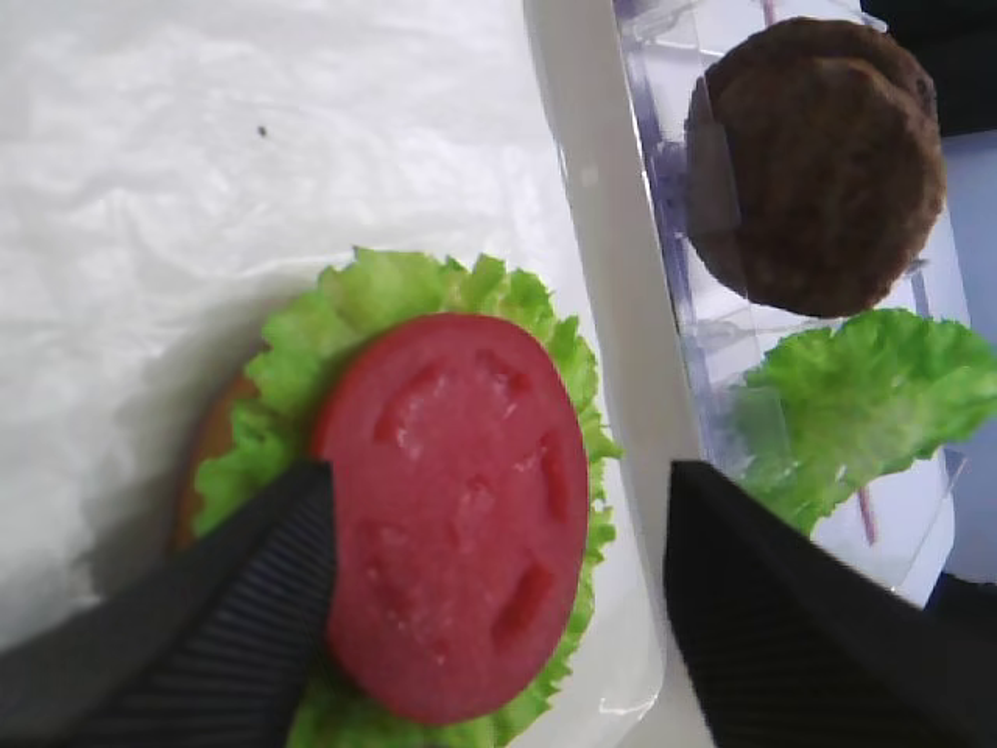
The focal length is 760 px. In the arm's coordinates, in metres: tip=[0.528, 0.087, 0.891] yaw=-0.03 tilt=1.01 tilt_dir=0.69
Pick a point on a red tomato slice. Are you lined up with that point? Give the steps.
Red tomato slice: pixel (460, 515)
Spot straight below the gripper: (366, 514)
Offset right in the picture ≈ 0.024 m
Offset up in the picture ≈ 0.000 m
Picture right, in the arm's axes = (cos(yaw), sin(yaw)) = (cos(-0.03), sin(-0.03)) = (1.000, -0.030)
Picture up, in the arm's axes = (-sin(yaw), cos(yaw)) = (0.030, 1.000)
Move = offset right × picture right + offset up × picture up = 0.024 × (1.000, -0.030) + 0.000 × (0.030, 1.000) = (0.024, -0.001) m
Goal = tip + move = (0.528, 0.087) + (0.024, -0.001) = (0.552, 0.086) m
Length of the move = √(0.024² + (-0.001)²) = 0.024 m
Lined up (within 0.02 m)? 0.024 ≥ 0.02, so no
